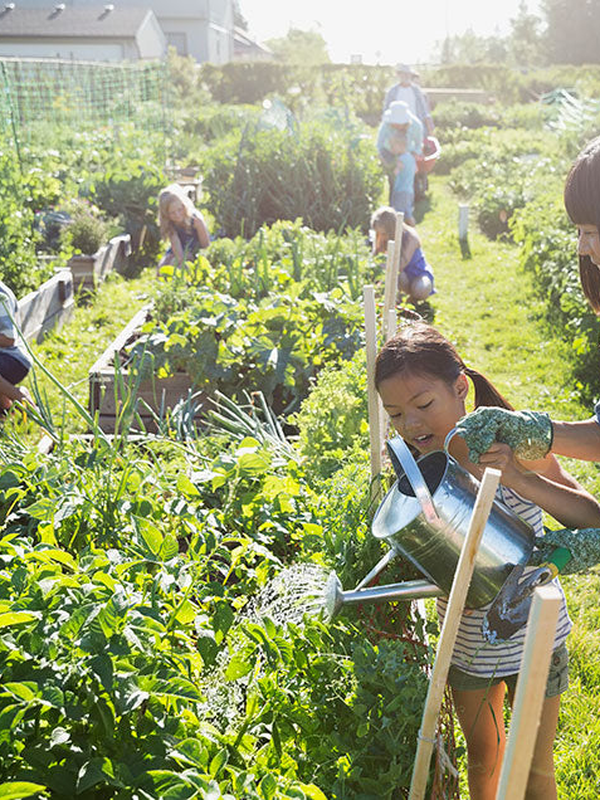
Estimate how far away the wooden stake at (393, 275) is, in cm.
299.1
